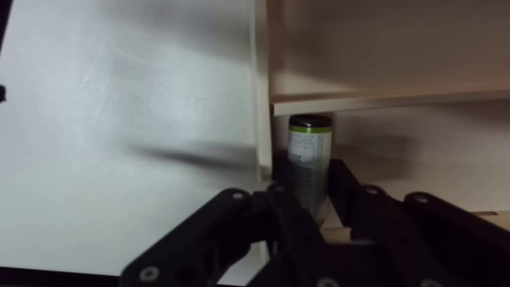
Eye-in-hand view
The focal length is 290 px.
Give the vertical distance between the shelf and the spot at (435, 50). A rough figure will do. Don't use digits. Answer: Zero millimetres
